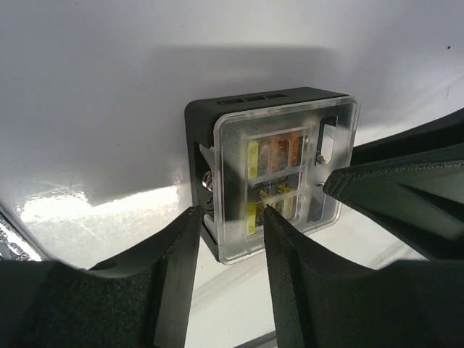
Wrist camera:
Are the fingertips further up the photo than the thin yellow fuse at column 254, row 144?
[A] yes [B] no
[B]
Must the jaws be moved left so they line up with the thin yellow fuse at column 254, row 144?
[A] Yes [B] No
[B]
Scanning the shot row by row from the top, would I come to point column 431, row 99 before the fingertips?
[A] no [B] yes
[B]
